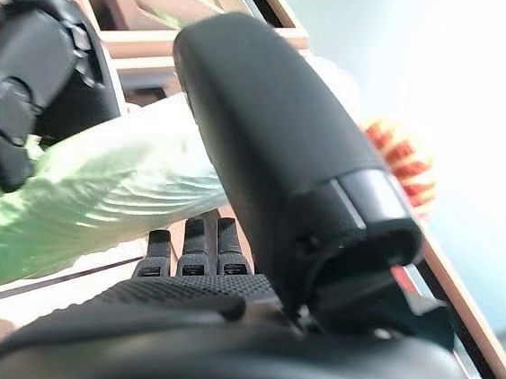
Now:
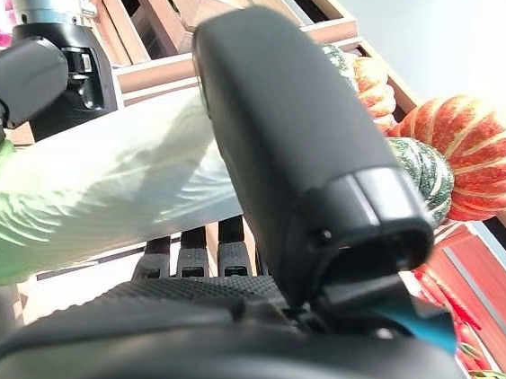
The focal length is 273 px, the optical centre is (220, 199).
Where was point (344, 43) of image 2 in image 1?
hidden
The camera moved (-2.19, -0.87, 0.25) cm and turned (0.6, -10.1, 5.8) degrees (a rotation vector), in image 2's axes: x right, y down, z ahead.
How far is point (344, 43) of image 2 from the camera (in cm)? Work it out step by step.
Match in image 1: hidden, so can't triangulate
Depth ≈ 71.8 cm
